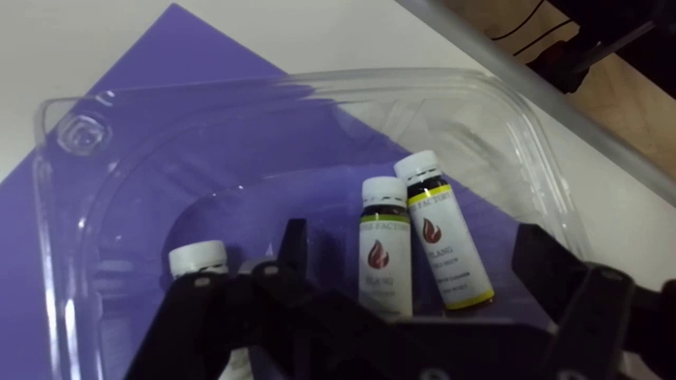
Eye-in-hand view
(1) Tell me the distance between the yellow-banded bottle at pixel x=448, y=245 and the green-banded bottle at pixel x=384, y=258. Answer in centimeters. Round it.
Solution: approximately 3 cm
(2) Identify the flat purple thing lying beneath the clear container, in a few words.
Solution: A purple sheet
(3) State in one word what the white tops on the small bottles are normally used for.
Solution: Sealing
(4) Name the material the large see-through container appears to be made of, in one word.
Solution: Plastic
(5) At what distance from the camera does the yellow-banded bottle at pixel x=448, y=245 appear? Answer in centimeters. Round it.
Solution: approximately 18 cm
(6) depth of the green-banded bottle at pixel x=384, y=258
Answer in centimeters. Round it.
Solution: approximately 17 cm
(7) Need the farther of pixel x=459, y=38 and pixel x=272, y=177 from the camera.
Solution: pixel x=459, y=38
